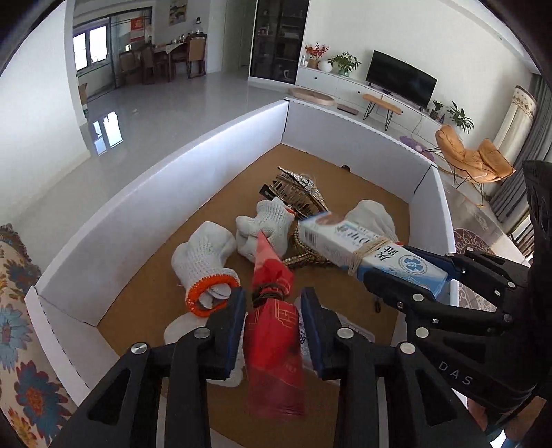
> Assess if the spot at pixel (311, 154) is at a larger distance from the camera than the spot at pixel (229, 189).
yes
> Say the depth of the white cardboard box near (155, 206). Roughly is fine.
197 millimetres
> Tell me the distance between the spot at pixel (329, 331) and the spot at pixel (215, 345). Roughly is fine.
48 millimetres
